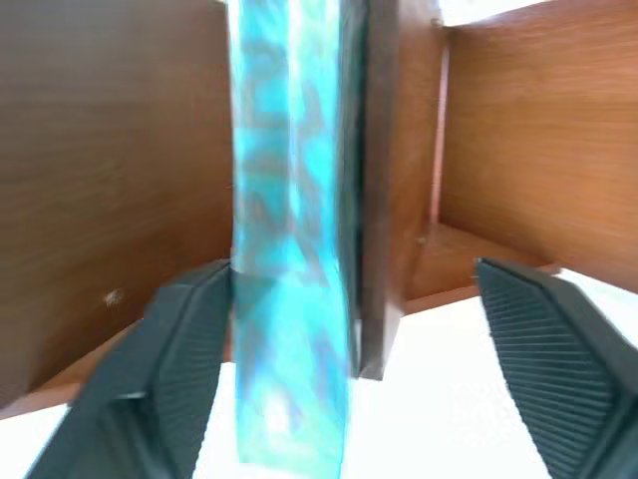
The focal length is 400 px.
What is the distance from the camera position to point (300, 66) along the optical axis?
0.09 meters

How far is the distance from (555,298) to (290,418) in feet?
0.22

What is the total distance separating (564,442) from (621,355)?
1.9cm

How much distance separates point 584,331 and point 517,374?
0.02m

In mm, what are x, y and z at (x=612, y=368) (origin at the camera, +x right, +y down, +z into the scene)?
(46, 20, 61)

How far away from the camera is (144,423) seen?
61 mm

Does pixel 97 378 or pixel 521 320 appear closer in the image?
pixel 97 378

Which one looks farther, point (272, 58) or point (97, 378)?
point (272, 58)

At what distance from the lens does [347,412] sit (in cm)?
9.8

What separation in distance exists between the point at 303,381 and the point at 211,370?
0.02 meters

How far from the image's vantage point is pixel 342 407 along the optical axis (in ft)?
0.32

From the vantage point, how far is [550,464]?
7.3 centimetres

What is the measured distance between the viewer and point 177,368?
66 mm

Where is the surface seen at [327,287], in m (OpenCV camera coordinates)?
(0.002, 0.011, 0.093)

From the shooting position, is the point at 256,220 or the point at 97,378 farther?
the point at 256,220

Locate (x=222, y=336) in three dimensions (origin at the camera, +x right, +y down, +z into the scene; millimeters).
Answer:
(-24, 24, 96)

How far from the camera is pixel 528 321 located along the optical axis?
8.2cm

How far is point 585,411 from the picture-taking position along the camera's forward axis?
6.5 cm

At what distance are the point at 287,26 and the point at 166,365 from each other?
7.4 cm

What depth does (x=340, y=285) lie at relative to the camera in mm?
94

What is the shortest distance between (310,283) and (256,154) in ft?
0.11
